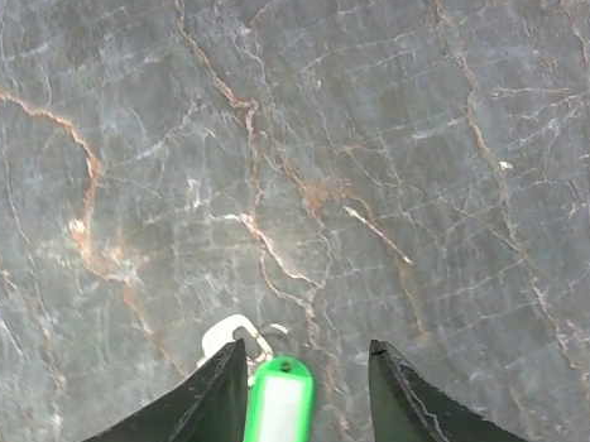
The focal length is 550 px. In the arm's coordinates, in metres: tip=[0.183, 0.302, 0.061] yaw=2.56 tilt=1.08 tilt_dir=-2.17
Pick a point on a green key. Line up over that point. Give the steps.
Green key: pixel (283, 387)
Spot straight below the gripper: (302, 364)
Error right in the picture: about -0.008 m
Error up in the picture: about -0.009 m
Picture right, in the arm's axes = (cos(yaw), sin(yaw)) = (cos(2.56), sin(2.56)) = (-0.836, 0.549)
Picture up, in the arm's axes = (-sin(yaw), cos(yaw)) = (-0.549, -0.836)
Move = error right * picture right + error up * picture up = -0.008 * (-0.836, 0.549) + (-0.009) * (-0.549, -0.836) = (0.012, 0.003) m
New position = tip + move = (0.183, 0.302) + (0.012, 0.003) = (0.195, 0.305) m
Distance to move = sqrt(0.012^2 + 0.003^2) = 0.012 m
Already lined up (within 0.02 m)? 0.012 < 0.02, so yes
